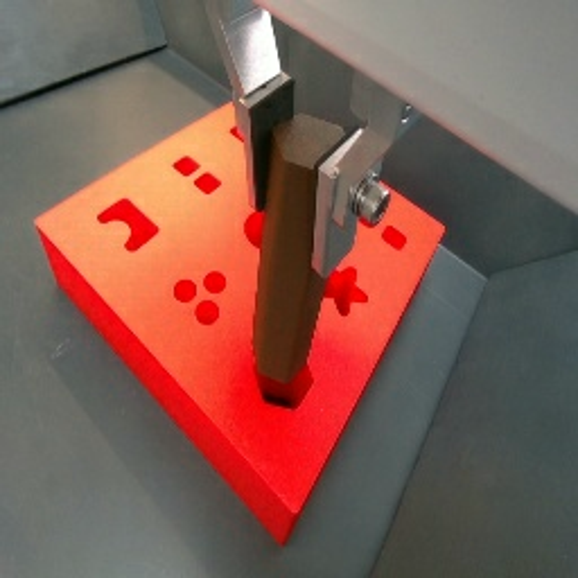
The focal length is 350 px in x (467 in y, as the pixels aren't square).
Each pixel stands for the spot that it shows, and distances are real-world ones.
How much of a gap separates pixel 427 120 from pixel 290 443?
0.28m

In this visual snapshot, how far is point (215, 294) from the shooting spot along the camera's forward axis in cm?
23.2

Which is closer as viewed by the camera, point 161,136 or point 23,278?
point 23,278

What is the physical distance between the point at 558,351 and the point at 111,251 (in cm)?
31.0

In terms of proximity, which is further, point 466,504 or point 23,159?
point 23,159

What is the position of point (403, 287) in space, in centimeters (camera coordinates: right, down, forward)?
(8.9, -0.1, 26.1)

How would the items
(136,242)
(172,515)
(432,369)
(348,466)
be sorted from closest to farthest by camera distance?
1. (172,515)
2. (348,466)
3. (136,242)
4. (432,369)

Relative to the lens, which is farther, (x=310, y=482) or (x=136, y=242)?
(x=136, y=242)

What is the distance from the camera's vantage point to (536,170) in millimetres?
60

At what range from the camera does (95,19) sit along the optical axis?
45.4cm

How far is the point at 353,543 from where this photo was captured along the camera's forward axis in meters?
0.21

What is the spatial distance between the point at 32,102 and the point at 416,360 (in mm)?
462

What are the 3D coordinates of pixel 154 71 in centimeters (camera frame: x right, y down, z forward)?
(-17.4, -22.3, 47.7)

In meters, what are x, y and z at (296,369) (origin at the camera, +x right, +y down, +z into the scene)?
(0.008, 0.032, 0.190)

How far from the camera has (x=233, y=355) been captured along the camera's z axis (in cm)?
21.2

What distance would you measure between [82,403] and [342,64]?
0.34 metres

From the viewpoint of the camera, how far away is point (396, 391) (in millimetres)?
275

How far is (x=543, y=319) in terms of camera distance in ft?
0.88

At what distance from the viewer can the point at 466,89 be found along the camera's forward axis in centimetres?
6.3

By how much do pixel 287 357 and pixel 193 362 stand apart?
0.06m

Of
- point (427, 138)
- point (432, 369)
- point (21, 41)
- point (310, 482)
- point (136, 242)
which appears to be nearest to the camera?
point (310, 482)

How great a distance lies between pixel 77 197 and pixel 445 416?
299mm

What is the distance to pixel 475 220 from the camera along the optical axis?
0.35 m
